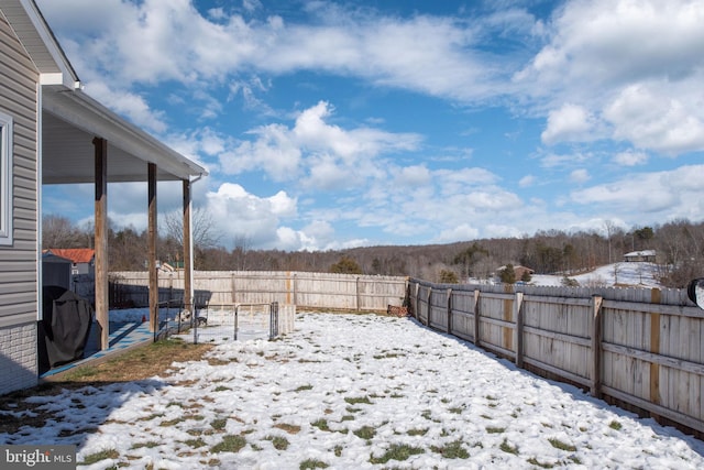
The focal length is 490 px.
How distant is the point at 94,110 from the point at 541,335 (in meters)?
7.91

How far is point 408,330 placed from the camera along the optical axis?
13836 millimetres

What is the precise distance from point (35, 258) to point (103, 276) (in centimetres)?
222

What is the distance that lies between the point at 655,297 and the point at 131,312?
15.2m

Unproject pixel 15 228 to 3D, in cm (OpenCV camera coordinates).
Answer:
(-427, -8, 621)

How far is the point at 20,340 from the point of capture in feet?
20.6

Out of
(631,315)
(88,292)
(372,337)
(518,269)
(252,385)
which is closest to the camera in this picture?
(631,315)

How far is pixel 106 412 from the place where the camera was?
213 inches

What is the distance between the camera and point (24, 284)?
6.37 metres

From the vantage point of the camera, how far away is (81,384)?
6664 millimetres

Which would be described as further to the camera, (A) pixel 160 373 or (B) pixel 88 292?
(B) pixel 88 292

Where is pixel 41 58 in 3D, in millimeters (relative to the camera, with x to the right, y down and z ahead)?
(-4140, -2345, 6516)

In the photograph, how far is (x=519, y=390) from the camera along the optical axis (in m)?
6.57

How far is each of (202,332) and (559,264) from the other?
7107cm

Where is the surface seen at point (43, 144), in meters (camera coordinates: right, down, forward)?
(-6.16, -1.80, 9.76)

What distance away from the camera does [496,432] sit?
4910mm

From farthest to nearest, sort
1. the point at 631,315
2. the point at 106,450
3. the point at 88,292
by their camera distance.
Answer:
the point at 88,292, the point at 631,315, the point at 106,450

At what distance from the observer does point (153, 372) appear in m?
7.59

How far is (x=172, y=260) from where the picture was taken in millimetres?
36594

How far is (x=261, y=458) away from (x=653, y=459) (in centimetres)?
331

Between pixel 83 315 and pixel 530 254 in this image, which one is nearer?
pixel 83 315

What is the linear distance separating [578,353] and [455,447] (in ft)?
9.72

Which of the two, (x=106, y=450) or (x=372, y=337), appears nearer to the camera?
(x=106, y=450)
